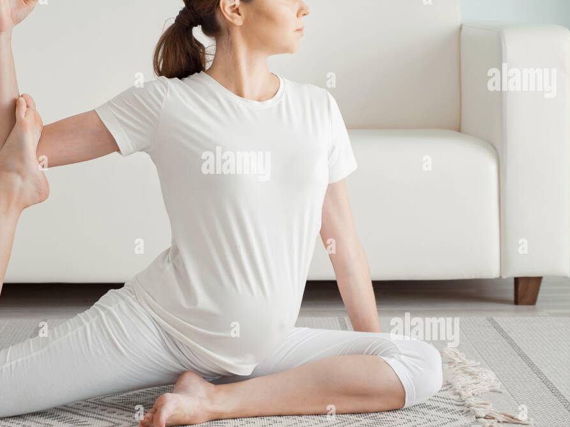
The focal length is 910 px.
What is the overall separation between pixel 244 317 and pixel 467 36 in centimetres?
148

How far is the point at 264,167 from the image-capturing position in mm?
1402

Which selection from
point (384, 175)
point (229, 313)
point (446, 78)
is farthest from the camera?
point (446, 78)

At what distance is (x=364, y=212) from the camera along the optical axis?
224 cm

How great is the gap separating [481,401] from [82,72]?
5.14 feet

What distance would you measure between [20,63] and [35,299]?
0.71 meters

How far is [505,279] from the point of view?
2.67m

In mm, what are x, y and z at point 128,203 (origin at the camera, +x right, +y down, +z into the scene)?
(-379, -24, 2196)

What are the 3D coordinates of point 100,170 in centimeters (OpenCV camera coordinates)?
(-45, -10, 218)

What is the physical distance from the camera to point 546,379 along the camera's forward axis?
1.74 meters

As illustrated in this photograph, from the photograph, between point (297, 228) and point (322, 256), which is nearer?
point (297, 228)

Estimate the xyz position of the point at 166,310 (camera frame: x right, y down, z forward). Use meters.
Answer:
(-0.19, 0.15, 1.43)

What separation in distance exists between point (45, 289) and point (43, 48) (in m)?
0.70

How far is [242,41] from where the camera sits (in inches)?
57.0

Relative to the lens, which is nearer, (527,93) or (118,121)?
(118,121)

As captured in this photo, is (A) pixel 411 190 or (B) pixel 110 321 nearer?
(B) pixel 110 321

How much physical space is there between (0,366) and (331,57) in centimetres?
159

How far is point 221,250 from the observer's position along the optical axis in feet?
4.58

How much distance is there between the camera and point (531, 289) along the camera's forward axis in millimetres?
2346

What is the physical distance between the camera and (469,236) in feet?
7.45

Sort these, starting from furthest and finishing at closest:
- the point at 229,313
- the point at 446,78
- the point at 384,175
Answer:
the point at 446,78, the point at 384,175, the point at 229,313

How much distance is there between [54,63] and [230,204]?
1.43 m

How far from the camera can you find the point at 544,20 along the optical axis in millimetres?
2950
